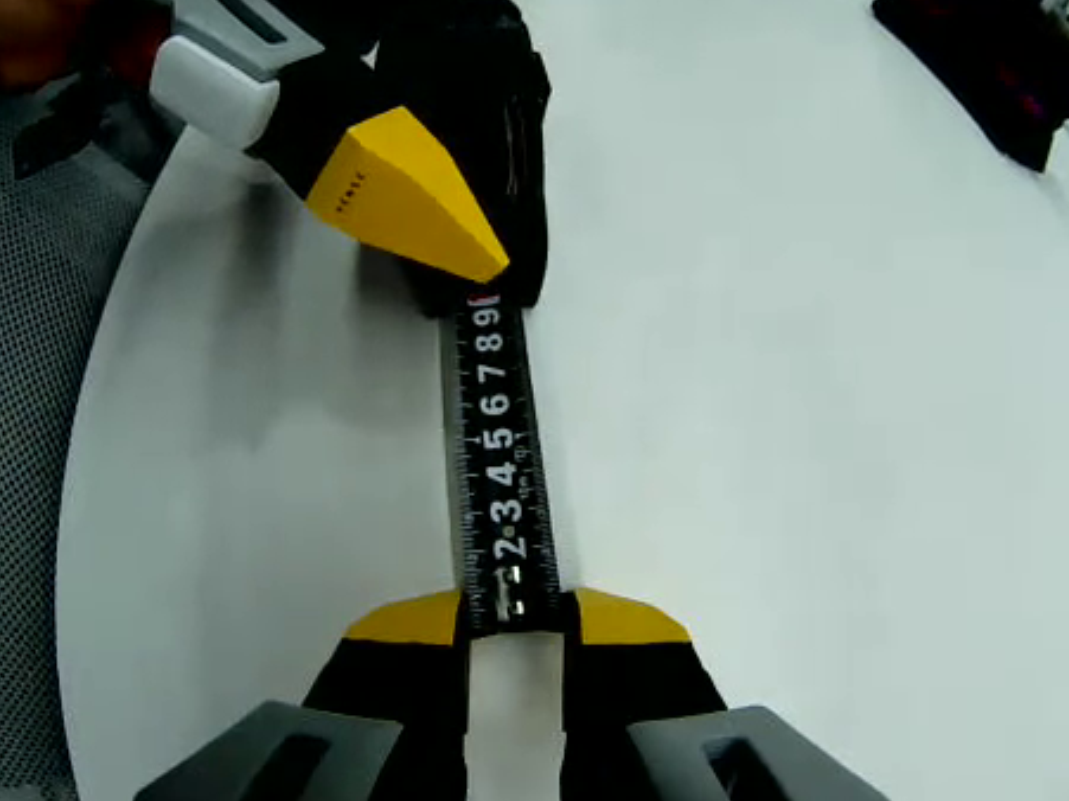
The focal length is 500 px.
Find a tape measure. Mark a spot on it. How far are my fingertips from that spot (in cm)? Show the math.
Where the fingertips would meet: at (532, 571), depth ≈ 12.5 cm
Tape measure: at (508, 569), depth ≈ 10.7 cm
Ahead = object depth − fingertip depth = 10.7 − 12.5 = -1.8 cm
Right of the fingertips ≈ -0.6 cm
Down from the fingertips ≈ -1.0 cm
Straight-line distance = √(ahead² + right² + down²) = √((-1.8)² + (-0.6)² + (-1.0)²) = 2.1 cm
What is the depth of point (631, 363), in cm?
16.2
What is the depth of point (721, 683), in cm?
11.3
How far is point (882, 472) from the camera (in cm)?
13.7
